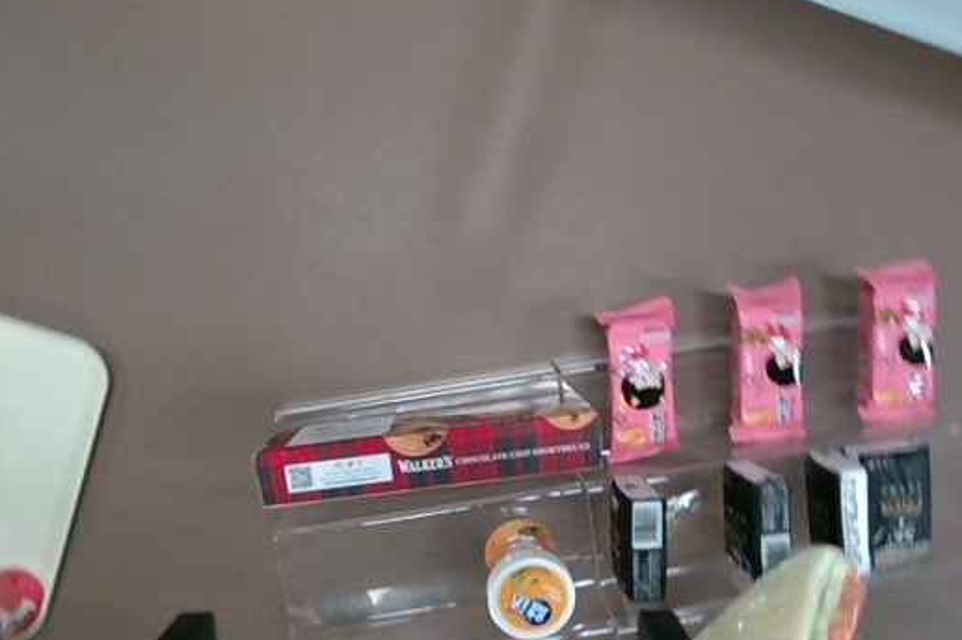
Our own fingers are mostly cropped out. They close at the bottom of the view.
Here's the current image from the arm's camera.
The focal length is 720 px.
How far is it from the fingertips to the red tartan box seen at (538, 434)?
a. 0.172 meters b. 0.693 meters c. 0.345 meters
c.
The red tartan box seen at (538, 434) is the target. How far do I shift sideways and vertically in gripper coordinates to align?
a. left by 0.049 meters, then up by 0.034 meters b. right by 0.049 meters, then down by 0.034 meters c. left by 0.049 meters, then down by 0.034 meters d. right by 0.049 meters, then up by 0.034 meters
b.
